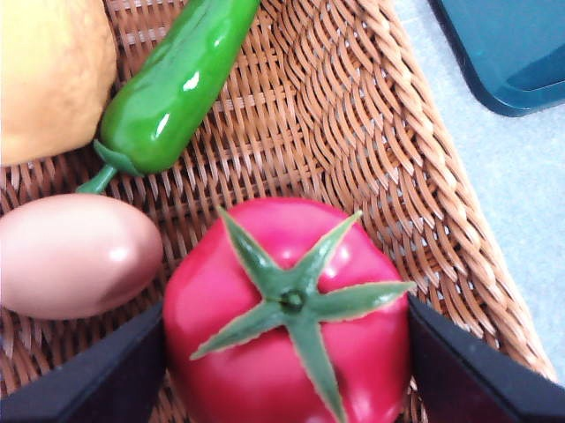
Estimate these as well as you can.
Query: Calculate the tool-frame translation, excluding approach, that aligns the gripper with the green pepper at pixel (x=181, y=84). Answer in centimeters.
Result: The in-plane displacement from the gripper axis to the green pepper at pixel (x=181, y=84) amounts to 4.4 cm to the left and 6.3 cm up.
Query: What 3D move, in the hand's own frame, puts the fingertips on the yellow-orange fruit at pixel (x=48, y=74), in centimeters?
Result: The fingertips will meet the yellow-orange fruit at pixel (x=48, y=74) after a gripper-frame move of 8.2 cm to the left, 6.7 cm up and 3.8 cm forward.
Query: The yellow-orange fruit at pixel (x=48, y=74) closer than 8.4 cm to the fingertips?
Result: No.
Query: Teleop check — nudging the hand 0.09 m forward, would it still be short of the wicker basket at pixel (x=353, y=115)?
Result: No.
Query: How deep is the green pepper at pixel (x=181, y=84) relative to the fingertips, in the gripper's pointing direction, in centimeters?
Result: Approximately 6.3 cm.
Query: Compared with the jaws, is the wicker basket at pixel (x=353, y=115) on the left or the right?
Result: right
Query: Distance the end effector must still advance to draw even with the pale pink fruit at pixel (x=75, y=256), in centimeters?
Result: The pale pink fruit at pixel (x=75, y=256) is 1.4 cm ahead.
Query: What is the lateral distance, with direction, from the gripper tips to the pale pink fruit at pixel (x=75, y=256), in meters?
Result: Around 0.071 m to the left.
